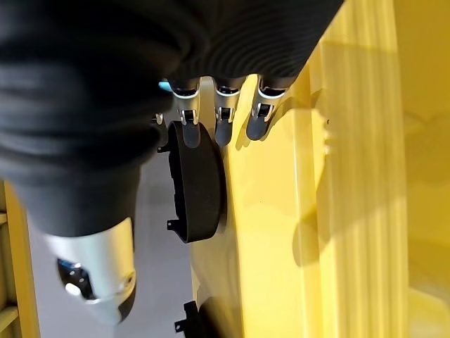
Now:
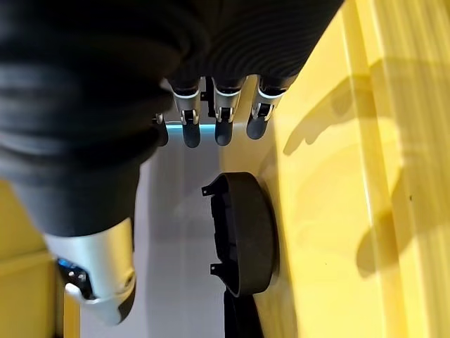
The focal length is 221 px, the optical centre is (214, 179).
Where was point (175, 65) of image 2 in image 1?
on the gripper
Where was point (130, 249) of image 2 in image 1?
on the gripper
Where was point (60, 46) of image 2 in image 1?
on the gripper
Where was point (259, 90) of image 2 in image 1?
on the gripper
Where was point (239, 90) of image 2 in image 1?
on the gripper
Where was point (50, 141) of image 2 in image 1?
on the gripper
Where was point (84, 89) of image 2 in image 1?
on the gripper
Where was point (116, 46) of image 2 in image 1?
on the gripper
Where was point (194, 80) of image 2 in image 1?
on the gripper
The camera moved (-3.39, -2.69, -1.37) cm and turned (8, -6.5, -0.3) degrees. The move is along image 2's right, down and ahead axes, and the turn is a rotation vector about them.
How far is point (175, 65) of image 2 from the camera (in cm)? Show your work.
Same point in image 1: it moves with the camera, so can't triangulate
Depth by eye ≈ 5.8 cm
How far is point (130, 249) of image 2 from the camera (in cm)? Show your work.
Same point in image 1: it moves with the camera, so can't triangulate
Depth by eye ≈ 7.7 cm
